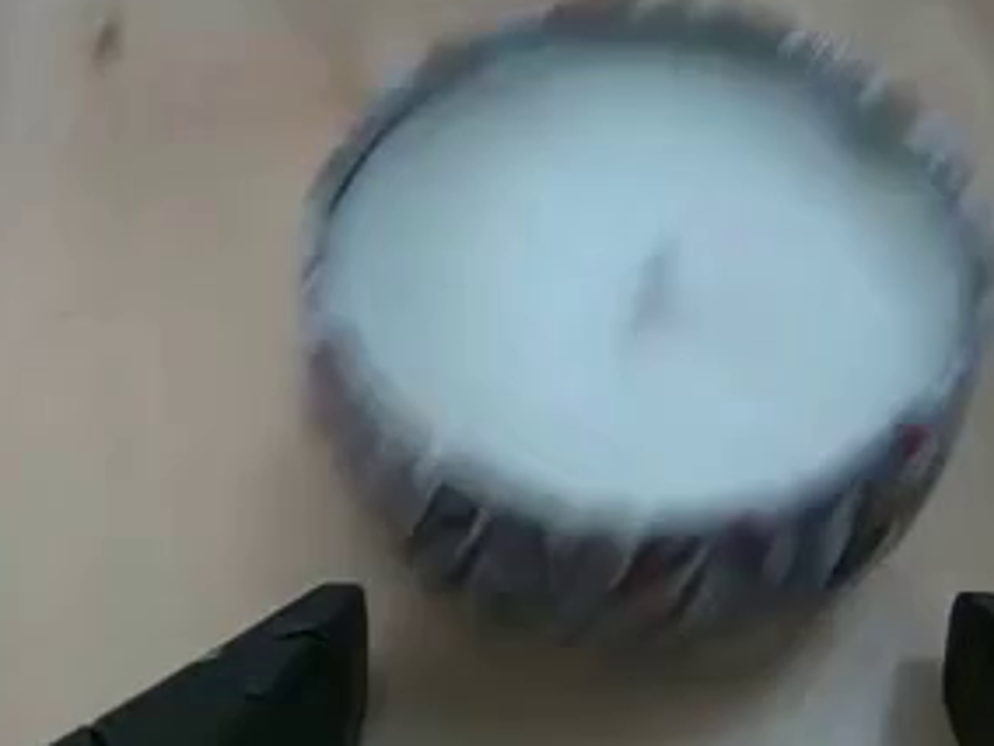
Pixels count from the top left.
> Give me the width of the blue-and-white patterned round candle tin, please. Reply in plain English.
The blue-and-white patterned round candle tin: about 5.6 cm.
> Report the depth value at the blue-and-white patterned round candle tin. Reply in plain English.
I'd estimate 9.7 cm.
